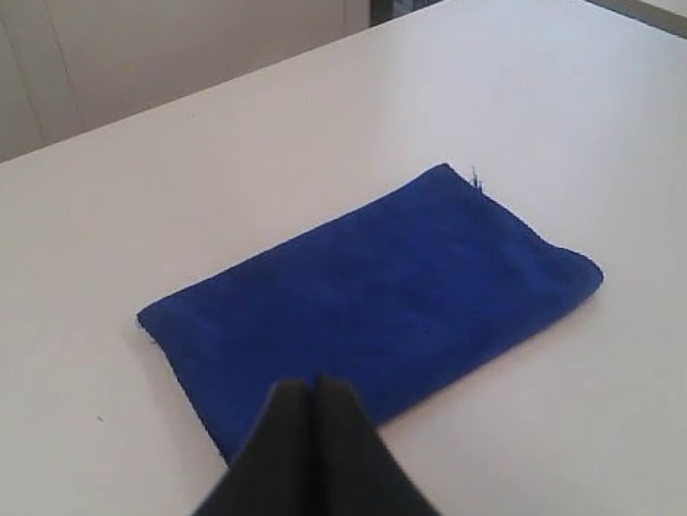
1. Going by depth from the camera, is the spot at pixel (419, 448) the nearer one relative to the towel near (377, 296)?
yes
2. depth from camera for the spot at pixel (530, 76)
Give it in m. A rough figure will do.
about 0.78m
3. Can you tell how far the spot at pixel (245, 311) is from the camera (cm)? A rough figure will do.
about 51cm
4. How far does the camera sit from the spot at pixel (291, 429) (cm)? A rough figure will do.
about 10cm
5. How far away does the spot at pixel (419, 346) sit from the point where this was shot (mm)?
about 484mm
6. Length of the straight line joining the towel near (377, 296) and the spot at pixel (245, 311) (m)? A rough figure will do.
about 0.10m
